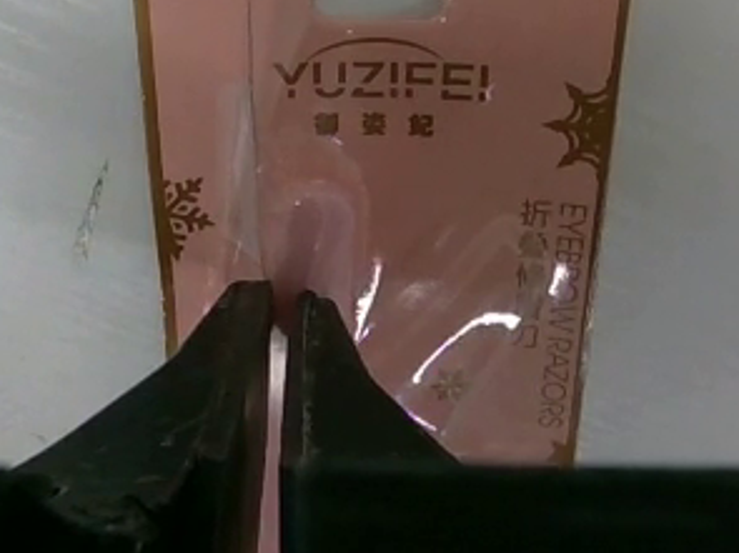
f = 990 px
[request] The surface at <141, 176> — depth (centimeters)?
[reply] 14.8
[request] Which of these is closer to the viewer: the surface at <447, 273> or the surface at <301, 16>?
[reply] surface at <301, 16>
[request] Work out how far the surface at <256, 193> is from the surface at <462, 226>. In centimeters, please.
[reply] 3.3
[request] Checking: how far is the surface at <191, 208> from my camera right now (centimeters)?
[reply] 15.1
[request] How far back from the lens is the surface at <462, 226> (centimeters)?
[reply] 15.8
